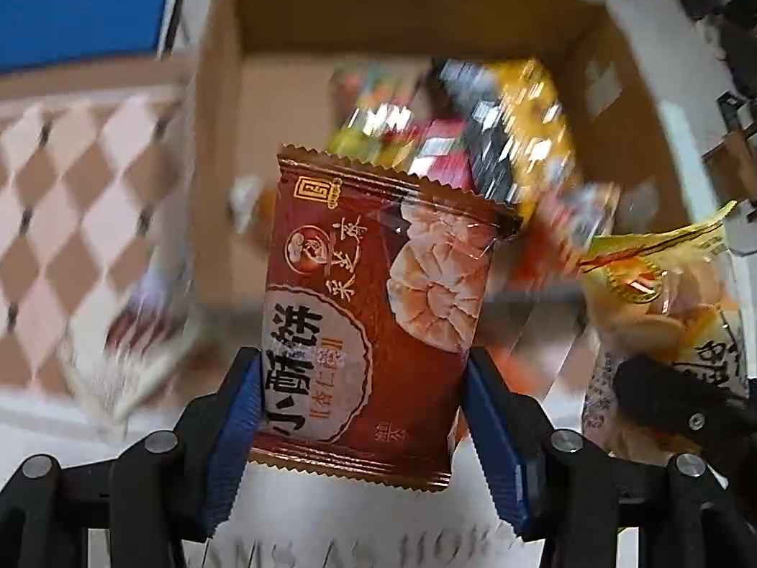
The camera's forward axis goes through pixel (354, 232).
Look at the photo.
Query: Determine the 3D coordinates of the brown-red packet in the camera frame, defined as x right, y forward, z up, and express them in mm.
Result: 5, 107, -5
